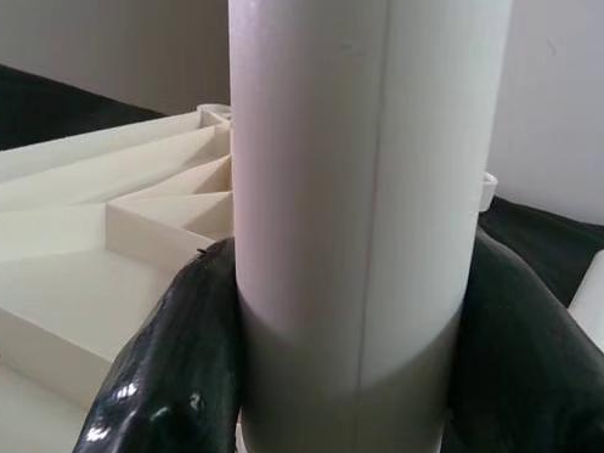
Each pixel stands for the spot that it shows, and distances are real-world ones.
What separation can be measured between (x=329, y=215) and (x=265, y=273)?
0.013m

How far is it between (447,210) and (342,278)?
0.053ft

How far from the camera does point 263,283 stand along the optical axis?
67 mm

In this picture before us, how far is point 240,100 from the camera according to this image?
64 mm

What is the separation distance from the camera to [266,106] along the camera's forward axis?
60 mm

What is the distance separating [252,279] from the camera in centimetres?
6.9

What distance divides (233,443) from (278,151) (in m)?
0.041

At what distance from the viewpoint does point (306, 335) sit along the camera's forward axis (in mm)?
66

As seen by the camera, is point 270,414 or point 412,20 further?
point 270,414

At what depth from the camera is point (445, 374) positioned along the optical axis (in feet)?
0.243

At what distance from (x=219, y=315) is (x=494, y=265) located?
0.132 feet

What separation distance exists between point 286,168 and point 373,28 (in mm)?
19

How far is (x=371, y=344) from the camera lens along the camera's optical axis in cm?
6.6

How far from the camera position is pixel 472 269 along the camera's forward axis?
73 millimetres

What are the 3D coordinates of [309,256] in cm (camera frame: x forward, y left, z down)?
(6.2, -0.1, 0.4)

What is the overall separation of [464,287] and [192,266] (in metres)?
0.041

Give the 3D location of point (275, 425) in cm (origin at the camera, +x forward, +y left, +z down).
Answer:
(7.6, 0.4, 3.0)

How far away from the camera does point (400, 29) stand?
0.054 m

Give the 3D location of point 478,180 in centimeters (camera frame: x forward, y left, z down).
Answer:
(6.6, -2.4, -0.6)
